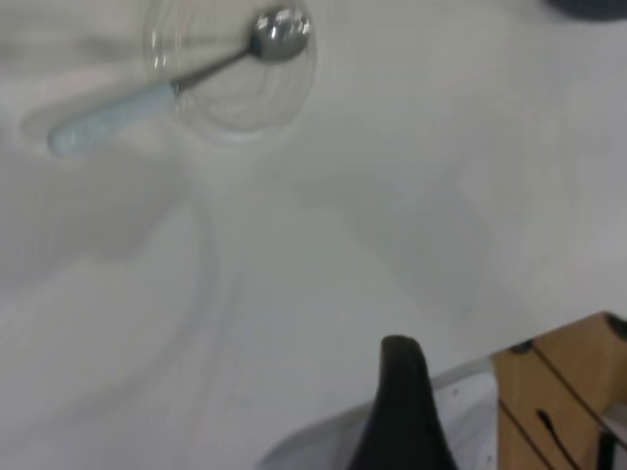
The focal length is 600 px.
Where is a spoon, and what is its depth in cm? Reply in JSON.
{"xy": [279, 31], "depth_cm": 32.2}
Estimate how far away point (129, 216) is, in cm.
30.8
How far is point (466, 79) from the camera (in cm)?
39.5
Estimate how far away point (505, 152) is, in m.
0.428
